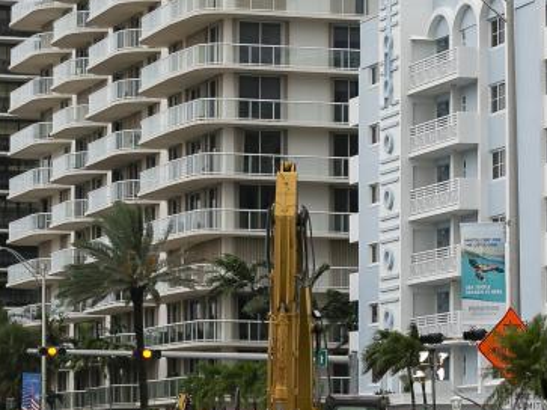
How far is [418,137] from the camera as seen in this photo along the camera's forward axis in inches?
3091

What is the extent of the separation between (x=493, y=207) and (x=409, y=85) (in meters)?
7.19

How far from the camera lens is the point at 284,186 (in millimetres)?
28688

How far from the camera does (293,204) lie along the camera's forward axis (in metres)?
28.4

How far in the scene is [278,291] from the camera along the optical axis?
28218 millimetres

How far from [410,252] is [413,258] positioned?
0.32m

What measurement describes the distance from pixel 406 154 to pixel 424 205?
2449mm

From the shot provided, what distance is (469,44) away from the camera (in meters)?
76.6

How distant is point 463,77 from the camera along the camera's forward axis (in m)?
75.6

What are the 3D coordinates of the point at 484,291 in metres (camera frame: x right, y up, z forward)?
(3.92, -1.61, 38.06)

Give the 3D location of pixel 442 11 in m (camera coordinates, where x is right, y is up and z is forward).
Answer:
(6.42, 7.36, 78.30)

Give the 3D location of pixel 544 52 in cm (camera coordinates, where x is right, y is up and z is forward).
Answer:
(965, 544, 7328)

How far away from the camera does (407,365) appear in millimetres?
67515

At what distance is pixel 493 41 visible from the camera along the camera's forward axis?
2996 inches

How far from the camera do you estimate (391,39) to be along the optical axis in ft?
262
